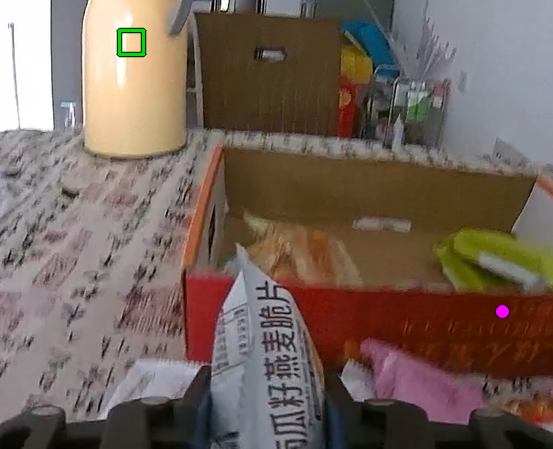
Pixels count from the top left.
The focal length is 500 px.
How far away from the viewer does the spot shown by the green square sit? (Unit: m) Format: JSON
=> {"answer_m": 0.555}
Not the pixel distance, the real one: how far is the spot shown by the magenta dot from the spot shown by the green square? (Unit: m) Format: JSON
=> {"answer_m": 0.498}
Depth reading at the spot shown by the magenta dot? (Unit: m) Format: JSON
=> {"answer_m": 0.258}
